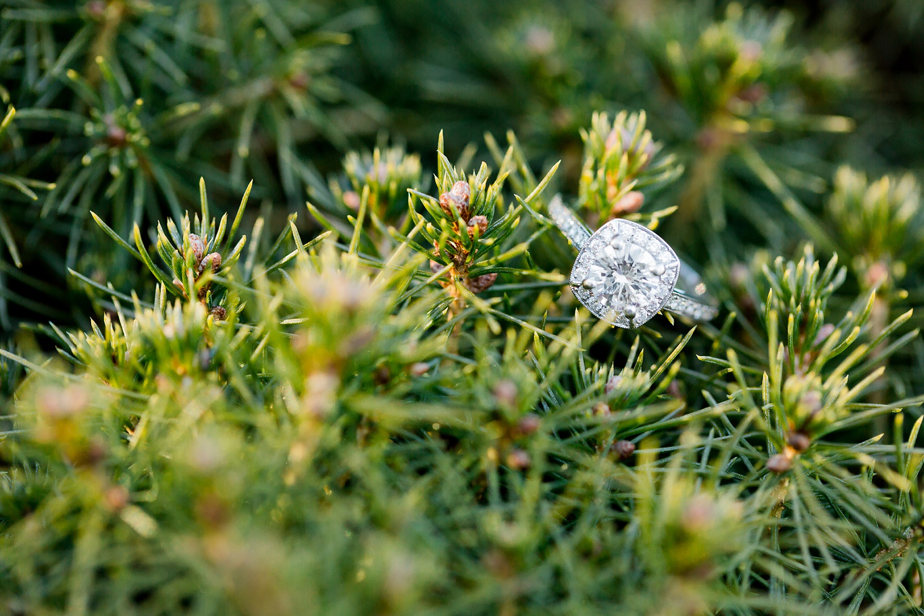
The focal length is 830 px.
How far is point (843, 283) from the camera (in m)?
0.102
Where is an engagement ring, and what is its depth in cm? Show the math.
Pixel: (630, 272)
Edge pixels: (549, 213), (713, 317)
Span in the image = sqrt((713 - 549)**2 + (317 - 213)**2) = 194 px
True span ~ 1.9 cm
Distance = focal length * true span / span in the image = 830 * 1.9 / 194 = 8.1 cm
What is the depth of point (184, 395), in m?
0.065
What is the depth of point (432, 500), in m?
0.065
